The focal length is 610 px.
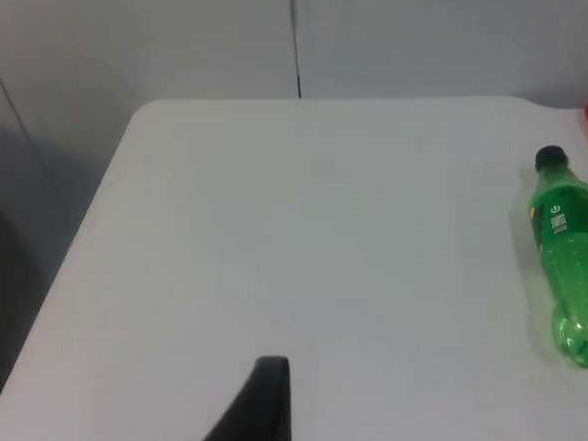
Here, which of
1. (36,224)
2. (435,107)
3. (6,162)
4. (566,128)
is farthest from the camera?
(36,224)

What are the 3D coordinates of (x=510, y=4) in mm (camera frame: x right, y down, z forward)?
(238, -238, 679)

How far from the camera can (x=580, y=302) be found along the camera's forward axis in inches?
19.34

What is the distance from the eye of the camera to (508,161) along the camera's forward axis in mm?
674

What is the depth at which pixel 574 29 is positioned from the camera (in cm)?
69.3

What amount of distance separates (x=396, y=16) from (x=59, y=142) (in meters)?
0.499

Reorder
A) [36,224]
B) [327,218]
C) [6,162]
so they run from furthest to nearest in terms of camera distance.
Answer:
[36,224] > [6,162] > [327,218]

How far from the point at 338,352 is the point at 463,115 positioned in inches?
14.43

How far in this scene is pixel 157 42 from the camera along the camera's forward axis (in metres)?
0.754

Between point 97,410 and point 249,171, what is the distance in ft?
1.012

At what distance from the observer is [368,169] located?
26.95 inches

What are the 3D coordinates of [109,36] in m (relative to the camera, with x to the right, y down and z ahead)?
(-0.223, -0.222, 0.755)

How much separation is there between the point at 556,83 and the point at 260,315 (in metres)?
0.470

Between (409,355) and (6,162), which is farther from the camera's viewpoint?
(6,162)

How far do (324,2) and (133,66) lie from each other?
10.06 inches

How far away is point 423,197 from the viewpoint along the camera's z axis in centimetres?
64.5

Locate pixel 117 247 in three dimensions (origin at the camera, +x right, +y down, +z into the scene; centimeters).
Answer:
(-17.8, 2.7, 62.5)

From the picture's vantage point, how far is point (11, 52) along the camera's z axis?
2.574ft

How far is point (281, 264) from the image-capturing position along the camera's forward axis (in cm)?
59.3

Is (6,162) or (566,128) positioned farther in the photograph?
(6,162)

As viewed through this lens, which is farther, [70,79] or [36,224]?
[36,224]

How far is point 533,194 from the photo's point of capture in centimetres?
63.3

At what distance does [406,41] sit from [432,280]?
1.011ft
